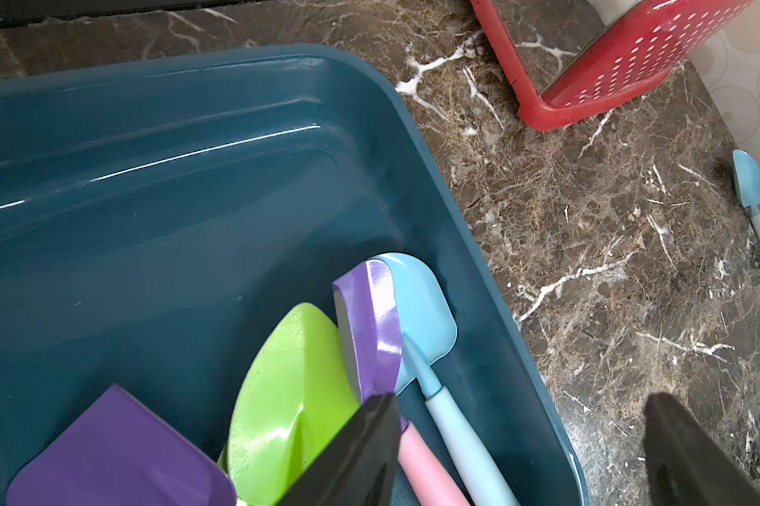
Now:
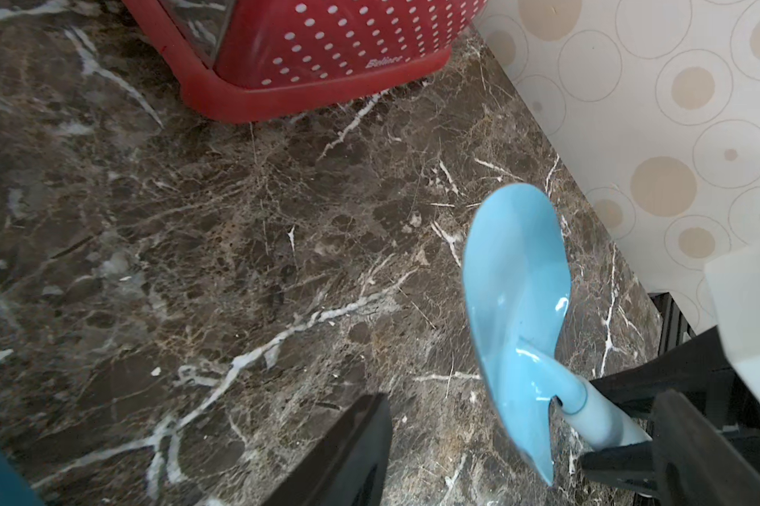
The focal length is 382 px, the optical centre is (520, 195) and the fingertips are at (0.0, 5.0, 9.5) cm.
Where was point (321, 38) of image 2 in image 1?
[614, 76]
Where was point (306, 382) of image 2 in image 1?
[576, 314]
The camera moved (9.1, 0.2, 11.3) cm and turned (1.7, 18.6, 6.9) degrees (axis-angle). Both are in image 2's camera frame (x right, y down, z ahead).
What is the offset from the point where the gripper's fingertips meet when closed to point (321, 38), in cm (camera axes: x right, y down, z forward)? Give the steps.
In image 1: (614, 76)
Lens distortion: small
Corrected for the turn = (614, 76) rotated by (-1.7, -18.6, -6.9) degrees = (474, 88)
Disparity in x = 474 - 321 = 153 px
Pixels from centre = 474 - 520 = -46 px
Depth = (focal length * move right - pixels from centre * move ahead) / disparity = (382 * 9.1 - (-46) * 11.3) / 153 = (3476.2 - (-519.8)) / 153 = 3996 / 153 = 26.1 cm
Right of the camera ≈ -13.6 cm
Down from the camera ≈ -10.1 cm
From the fingertips = (right, down, depth) - fingertips = (-13.6, -10.1, 26.1) - (0.0, 5.0, 9.5) = (-13.6, -15.1, 16.6) cm
Between the fingers? no
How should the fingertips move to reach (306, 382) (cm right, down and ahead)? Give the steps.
In image 1: (576, 314)
Lens distortion: small
Corrected for the turn = (576, 314) rotated by (-1.7, -18.6, -6.9) degrees = (466, 326)
Disparity in x = 466 - 306 = 160 px
Pixels from centre = 466 - 520 = -54 px
Depth = (focal length * move right - pixels from centre * move ahead) / disparity = (382 * 9.1 - (-54) * 11.3) / 160 = (3476.2 - (-610.2)) / 160 = 4086.4 / 160 = 25.5 cm
Right of the camera ≈ -14.2 cm
Down from the camera ≈ 11.7 cm
From the fingertips = (right, down, depth) - fingertips = (-14.2, 11.7, 25.5) - (0.0, 5.0, 9.5) = (-14.2, 6.7, 16.0) cm
Between the fingers? no
